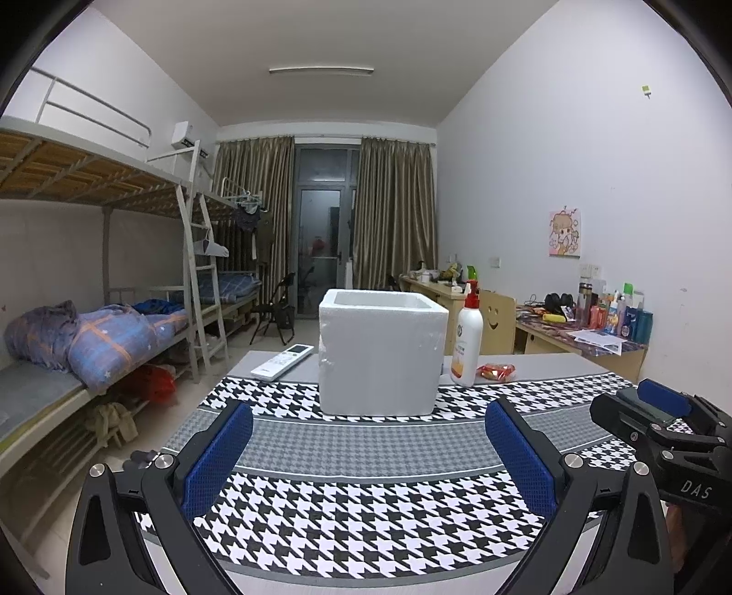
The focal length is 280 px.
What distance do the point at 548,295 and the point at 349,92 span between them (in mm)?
3369

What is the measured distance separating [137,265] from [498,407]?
124.01 inches

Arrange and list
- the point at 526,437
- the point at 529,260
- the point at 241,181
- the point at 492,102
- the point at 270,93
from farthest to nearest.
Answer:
the point at 241,181 > the point at 270,93 > the point at 492,102 > the point at 529,260 > the point at 526,437

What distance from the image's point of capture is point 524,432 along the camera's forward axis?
0.082m

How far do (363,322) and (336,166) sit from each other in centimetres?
415.0

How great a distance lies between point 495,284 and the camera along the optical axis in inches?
93.54

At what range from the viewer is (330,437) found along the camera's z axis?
13.44 inches

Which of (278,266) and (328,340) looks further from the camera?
(278,266)

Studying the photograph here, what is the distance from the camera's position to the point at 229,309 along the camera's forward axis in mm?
2664

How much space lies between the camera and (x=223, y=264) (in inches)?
145.49

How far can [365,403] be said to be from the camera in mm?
392

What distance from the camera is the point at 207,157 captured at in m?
3.022

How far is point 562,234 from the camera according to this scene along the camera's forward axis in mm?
1447

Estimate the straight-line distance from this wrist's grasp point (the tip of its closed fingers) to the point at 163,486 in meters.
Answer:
0.098

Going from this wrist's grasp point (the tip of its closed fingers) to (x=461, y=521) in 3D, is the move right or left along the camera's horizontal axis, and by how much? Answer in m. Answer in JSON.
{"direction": "right", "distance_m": 0.088}

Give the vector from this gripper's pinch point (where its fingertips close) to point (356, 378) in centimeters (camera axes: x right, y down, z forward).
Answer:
(-1.6, 4.8, 25.1)

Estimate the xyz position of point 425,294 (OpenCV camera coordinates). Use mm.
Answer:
(585, -250, 2826)

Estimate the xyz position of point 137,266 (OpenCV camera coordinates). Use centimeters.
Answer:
(-231.9, -52.3, 209.3)

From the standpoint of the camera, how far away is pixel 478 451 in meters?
0.314

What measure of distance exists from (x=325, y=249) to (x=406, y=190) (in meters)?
1.468

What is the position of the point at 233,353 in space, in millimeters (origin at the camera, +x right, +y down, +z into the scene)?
(-1357, 352, 2600)

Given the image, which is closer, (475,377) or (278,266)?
(475,377)

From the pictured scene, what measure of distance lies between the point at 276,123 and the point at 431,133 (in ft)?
7.896

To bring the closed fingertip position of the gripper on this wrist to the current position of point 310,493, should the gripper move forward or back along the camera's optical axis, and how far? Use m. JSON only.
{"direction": "forward", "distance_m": 0.110}

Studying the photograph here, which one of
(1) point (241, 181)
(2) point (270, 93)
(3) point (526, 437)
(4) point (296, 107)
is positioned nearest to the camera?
(3) point (526, 437)

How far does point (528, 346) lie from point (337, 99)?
3.756 meters

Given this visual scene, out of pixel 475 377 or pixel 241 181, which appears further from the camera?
pixel 241 181
